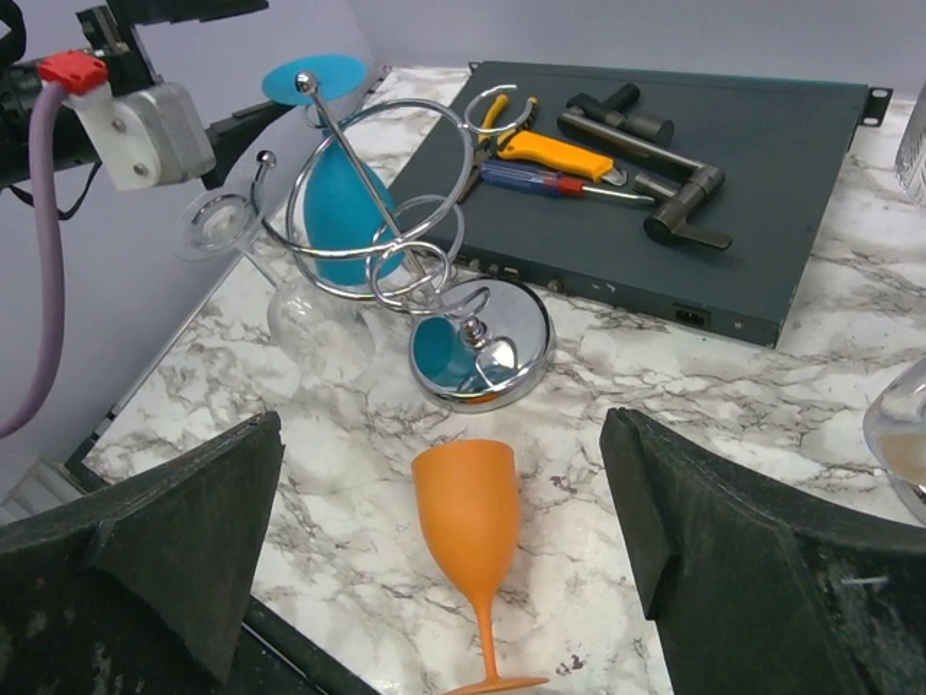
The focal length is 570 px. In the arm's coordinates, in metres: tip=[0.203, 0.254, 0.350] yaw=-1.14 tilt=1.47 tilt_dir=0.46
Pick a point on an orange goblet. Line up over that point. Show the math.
Orange goblet: pixel (465, 478)
Spot straight below the gripper: (597, 624)
Offset right in the image ≈ -0.076 m
Offset up in the image ≈ 0.092 m
Image right, in the arm's axes = (cos(yaw), sin(yaw)) = (cos(-1.14), sin(-1.14)) = (0.418, -0.909)
Image up, in the arm's axes = (-sin(yaw), cos(yaw)) = (0.909, 0.418)
Move = offset right * image right + offset up * image up = -0.076 * (0.418, -0.909) + 0.092 * (0.909, 0.418) = (0.052, 0.108) m
Target = tip + move = (0.203, 0.254) + (0.052, 0.108) = (0.255, 0.362) m
Length of the move = sqrt(0.052^2 + 0.108^2) = 0.120 m
Lined up already (within 0.02 m)? 0.120 >= 0.02, so no
